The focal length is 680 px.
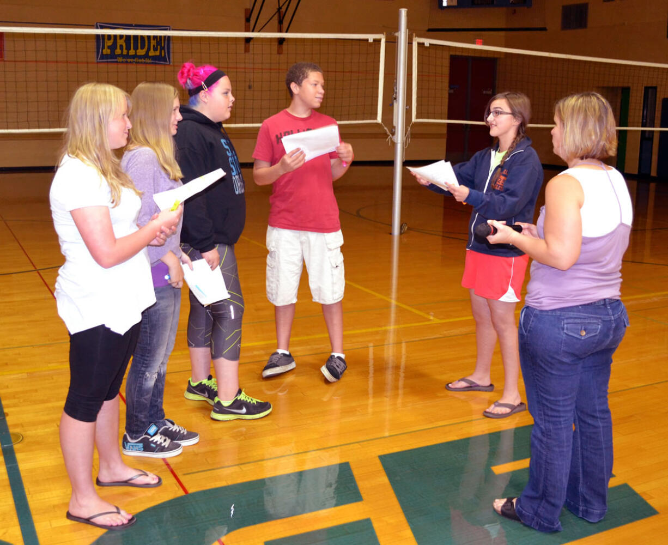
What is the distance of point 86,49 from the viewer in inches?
545

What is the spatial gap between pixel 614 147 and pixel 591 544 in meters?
1.38

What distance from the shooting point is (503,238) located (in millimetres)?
2297

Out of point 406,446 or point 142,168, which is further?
point 406,446

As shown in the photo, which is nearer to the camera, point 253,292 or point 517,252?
point 517,252

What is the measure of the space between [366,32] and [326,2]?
3.85ft

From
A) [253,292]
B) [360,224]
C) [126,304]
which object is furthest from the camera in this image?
[360,224]

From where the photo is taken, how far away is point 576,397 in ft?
7.91

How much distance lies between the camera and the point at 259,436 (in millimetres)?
3193

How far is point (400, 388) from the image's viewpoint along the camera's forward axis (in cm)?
380

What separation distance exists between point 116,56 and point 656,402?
42.9ft

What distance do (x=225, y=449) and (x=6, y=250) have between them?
513 centimetres

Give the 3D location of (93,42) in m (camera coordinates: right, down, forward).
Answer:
(-4.89, -4.69, 13.91)

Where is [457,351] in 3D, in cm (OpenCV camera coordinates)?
(80, 51, 441)

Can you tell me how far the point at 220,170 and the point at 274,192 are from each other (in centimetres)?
135

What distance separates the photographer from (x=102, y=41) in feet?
45.7

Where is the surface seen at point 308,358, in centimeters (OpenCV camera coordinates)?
(-16, 54, 429)

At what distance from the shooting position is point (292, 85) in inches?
146

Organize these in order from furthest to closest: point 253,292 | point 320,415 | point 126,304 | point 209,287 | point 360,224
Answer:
point 360,224 → point 253,292 → point 320,415 → point 209,287 → point 126,304

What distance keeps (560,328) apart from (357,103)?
48.6 ft

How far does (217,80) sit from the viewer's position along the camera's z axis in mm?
3129

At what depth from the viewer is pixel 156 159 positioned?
8.57 feet

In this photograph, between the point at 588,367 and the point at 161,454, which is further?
the point at 161,454
